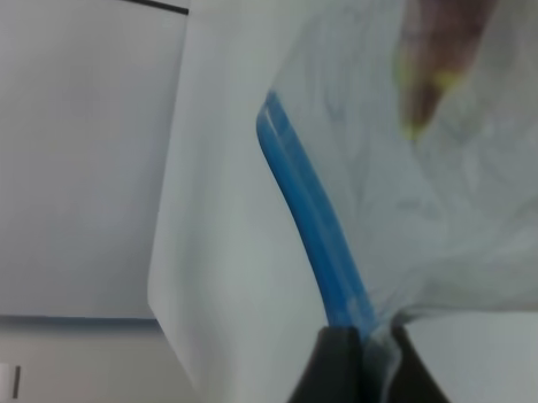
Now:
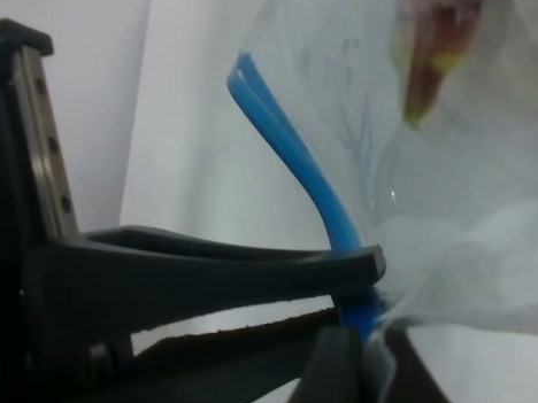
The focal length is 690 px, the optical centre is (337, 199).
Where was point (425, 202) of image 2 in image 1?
[450, 268]
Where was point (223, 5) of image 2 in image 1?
[250, 74]
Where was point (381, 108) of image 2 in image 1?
[403, 175]
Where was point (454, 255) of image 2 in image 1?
[480, 322]
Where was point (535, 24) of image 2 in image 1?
out of view
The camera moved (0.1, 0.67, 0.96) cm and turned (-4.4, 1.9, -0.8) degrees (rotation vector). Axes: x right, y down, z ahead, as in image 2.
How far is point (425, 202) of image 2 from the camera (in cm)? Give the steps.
Same point in image 1: (450, 268)
Lens distortion: small
With the camera's turn undone = (450, 268) rotated by (4.4, -1.9, 0.8) degrees = (426, 216)
Shift in y = 216 − 202 = 14 px
Pixels from centre = 216 − 199 = 17 px
Depth = (focal length × move down − pixels from centre × move ahead) ÷ shift = (690 × 0.67 − 17 × 0.96) ÷ 14 = (462.3 − 16.32) ÷ 14 = 445.98 ÷ 14 = 31.9 cm
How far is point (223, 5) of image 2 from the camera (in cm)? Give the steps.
Same point in image 1: (250, 74)
Lens distortion: small
With the camera's turn undone = (250, 74) rotated by (4.4, -1.9, 0.8) degrees = (227, 16)
Shift in y = 16 − 5 = 11 px
Pixels from centre = 16 − 199 = -183 px
Depth = (focal length × move down − pixels from centre × move ahead) ÷ shift = (690 × 0.67 − (-183) × 0.96) ÷ 11 = (462.3 − (-175.68)) ÷ 11 = 637.98 ÷ 11 = 58.0 cm
